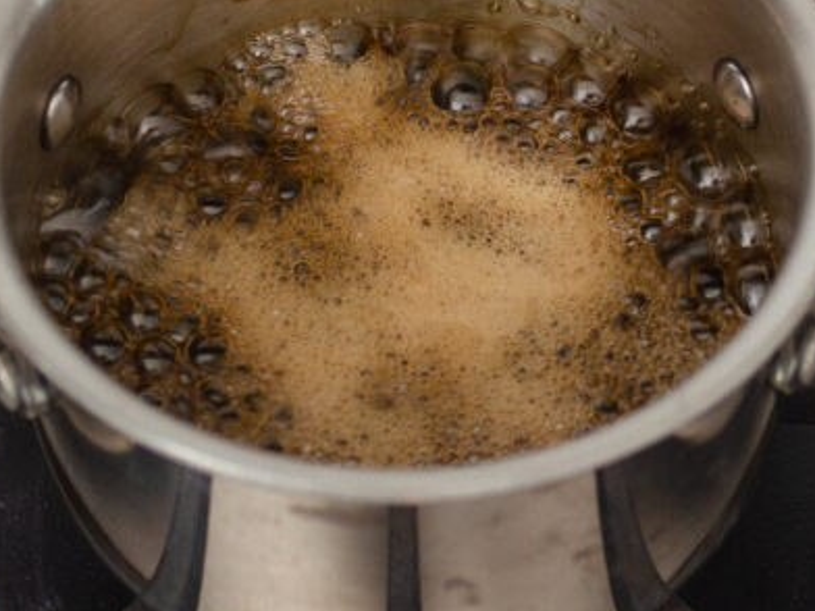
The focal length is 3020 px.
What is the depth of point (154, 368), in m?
0.575
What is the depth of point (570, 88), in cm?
61.4
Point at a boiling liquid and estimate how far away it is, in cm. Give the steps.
Location: (406, 242)
Edges: (36, 260), (764, 229)
Size in the image = √((764 - 36)² + (260 - 229)²) = 729 px
Actual size ≈ 14.3 cm
Distance = focal length · actual size / size in the image = 3020 · 14.3 / 729 = 59.2 cm
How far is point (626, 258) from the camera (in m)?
0.589
